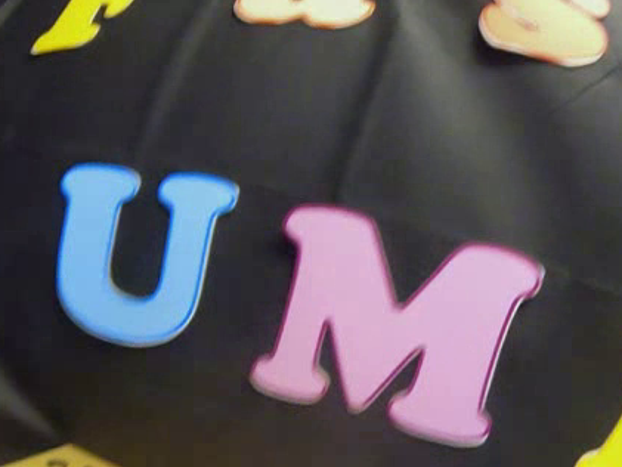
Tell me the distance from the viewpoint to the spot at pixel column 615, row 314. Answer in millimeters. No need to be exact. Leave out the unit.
554
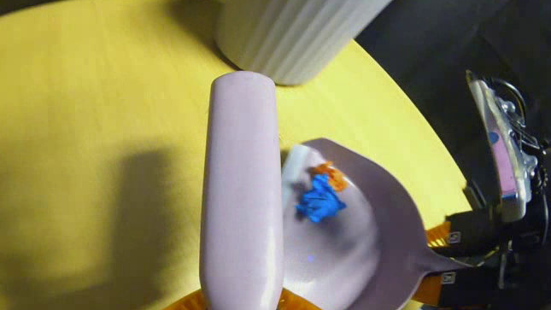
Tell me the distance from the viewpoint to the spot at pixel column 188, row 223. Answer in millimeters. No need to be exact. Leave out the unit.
199
